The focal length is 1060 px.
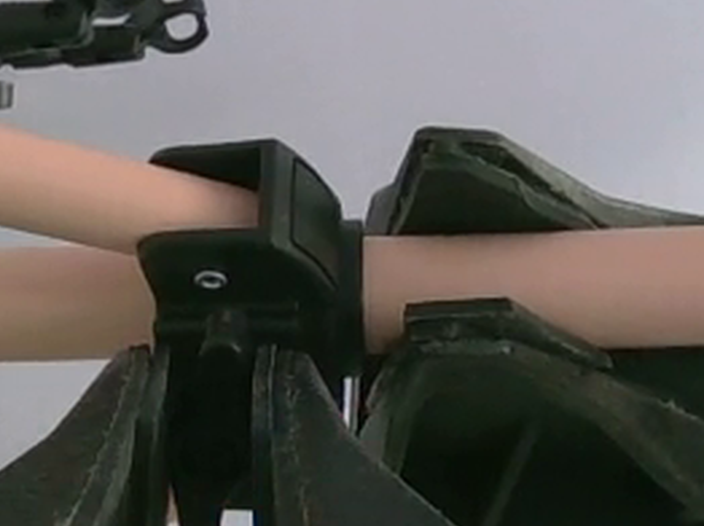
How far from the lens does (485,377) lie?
0.153 metres

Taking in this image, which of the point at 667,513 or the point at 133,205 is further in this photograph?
the point at 667,513

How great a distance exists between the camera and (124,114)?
726 millimetres

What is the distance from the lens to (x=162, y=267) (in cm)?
13.9

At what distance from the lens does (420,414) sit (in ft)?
0.552

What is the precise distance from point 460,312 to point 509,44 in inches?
23.96

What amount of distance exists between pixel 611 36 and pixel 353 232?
605mm

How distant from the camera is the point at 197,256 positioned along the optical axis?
138 mm

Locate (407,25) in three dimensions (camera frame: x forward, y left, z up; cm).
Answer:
(72.2, -3.7, 16.3)

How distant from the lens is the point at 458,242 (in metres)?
0.164

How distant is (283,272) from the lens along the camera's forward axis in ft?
0.460

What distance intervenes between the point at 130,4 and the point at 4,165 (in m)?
0.383

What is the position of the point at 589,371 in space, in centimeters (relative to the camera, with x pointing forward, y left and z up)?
(16.1, -3.5, -1.6)

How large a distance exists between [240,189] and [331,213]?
0.59 inches

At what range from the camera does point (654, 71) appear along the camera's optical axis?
2.374 ft

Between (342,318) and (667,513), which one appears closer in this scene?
(342,318)

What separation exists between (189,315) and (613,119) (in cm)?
62.3

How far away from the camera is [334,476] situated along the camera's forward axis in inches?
3.74

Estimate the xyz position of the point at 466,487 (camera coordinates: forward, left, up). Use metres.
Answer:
(0.193, -0.020, -0.040)
